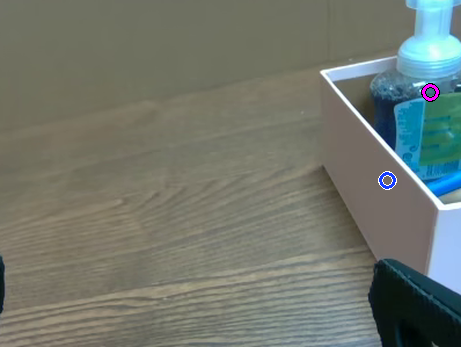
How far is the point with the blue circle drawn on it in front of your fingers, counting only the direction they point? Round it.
13 cm.
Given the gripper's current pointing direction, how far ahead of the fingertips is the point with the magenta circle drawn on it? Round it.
19 cm.
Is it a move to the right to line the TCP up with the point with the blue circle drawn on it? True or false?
True.
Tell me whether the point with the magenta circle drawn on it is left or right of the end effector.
Right.
